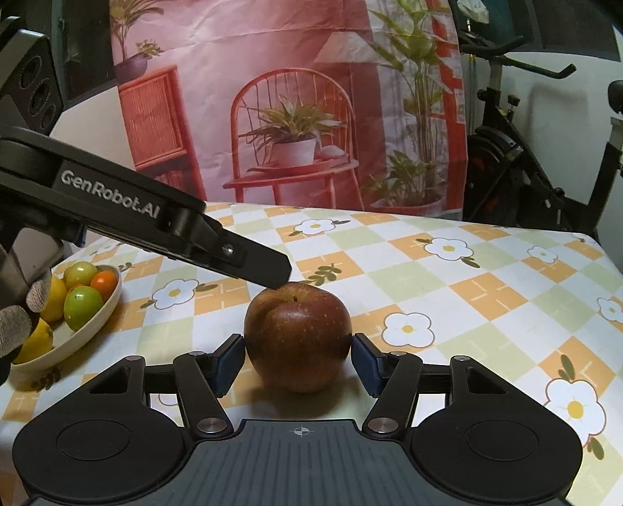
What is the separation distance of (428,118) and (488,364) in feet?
3.442

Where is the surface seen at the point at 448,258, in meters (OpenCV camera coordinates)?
(0.156, -0.014, 0.274)

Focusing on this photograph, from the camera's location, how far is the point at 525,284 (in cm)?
21.1

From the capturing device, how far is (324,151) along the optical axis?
35.87 inches

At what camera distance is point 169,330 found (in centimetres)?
23.9

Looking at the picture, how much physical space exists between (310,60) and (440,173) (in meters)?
0.660

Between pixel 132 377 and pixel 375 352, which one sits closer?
pixel 132 377

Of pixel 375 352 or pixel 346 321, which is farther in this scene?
pixel 346 321

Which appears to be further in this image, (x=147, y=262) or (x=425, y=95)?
(x=425, y=95)

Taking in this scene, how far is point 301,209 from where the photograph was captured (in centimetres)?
46.6

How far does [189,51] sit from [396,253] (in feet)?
2.840

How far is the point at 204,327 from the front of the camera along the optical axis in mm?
238

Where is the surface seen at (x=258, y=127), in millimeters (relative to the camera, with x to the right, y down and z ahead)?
(-127, -456, 829)

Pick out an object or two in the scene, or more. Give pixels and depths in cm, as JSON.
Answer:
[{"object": "apple", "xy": [298, 335], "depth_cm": 12.1}, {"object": "worktop", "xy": [487, 280], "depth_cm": 22.9}, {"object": "pink backdrop", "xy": [273, 78], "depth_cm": 75.8}]

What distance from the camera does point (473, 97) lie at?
35.95 inches

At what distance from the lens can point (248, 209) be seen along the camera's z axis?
0.507 metres

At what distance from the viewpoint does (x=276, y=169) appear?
0.911 metres

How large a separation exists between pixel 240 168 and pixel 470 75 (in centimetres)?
105.6
